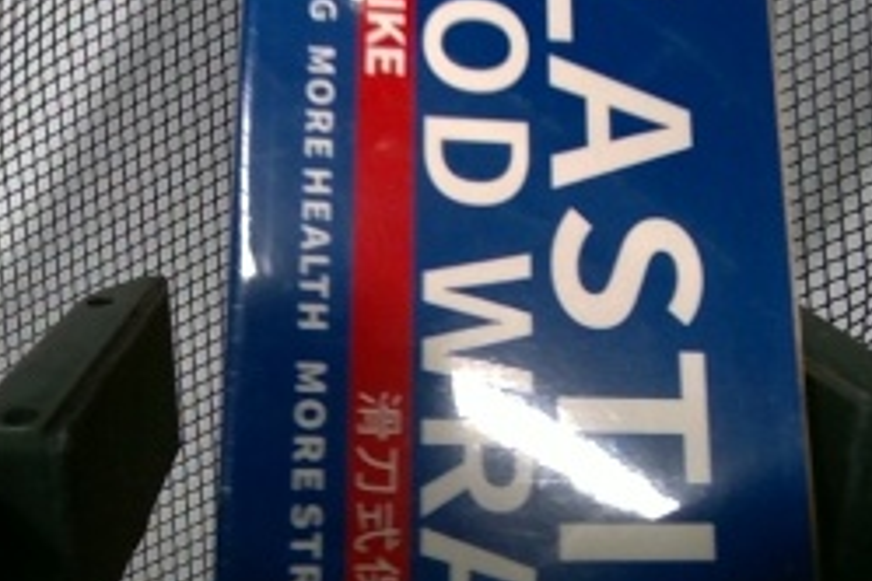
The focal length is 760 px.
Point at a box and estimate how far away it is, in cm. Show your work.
Location: (516, 474)
Edges: (232, 269), (786, 269)
Apparent size = 786 - 232 = 554 px
Actual size ≈ 5.2 cm
Depth = focal length * actual size / apparent size = 760 * 5.2 / 554 = 7.1 cm
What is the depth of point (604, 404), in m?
0.068
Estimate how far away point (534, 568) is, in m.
0.066
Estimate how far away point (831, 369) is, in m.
0.075
